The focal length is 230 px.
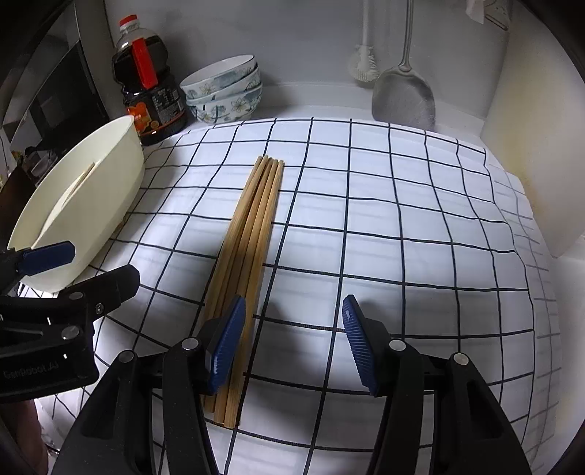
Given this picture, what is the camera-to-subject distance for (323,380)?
4.59 inches

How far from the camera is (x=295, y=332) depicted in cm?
13.4

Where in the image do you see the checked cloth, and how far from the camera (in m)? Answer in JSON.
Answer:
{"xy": [402, 219], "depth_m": 0.176}

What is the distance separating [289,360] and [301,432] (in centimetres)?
4.7

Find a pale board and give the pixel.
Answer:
(538, 146)

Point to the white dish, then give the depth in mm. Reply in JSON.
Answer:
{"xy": [110, 205], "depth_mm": 168}

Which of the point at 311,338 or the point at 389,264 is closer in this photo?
the point at 311,338

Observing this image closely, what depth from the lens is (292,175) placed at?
21.5 centimetres

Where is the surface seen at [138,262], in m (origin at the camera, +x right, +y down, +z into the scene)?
(-0.142, 0.012, 0.171)

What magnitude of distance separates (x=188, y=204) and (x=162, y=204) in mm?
37

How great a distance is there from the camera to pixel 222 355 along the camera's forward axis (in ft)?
0.25

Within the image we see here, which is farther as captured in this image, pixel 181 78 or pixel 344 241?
pixel 181 78

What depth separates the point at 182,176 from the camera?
0.23 metres

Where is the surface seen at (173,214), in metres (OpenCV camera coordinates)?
(-0.119, -0.034, 0.199)

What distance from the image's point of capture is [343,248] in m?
0.17

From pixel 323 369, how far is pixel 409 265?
0.319ft

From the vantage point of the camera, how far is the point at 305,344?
0.13 m

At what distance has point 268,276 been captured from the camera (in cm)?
15.7

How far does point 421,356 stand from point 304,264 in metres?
0.11

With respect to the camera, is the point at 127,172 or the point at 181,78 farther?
the point at 181,78
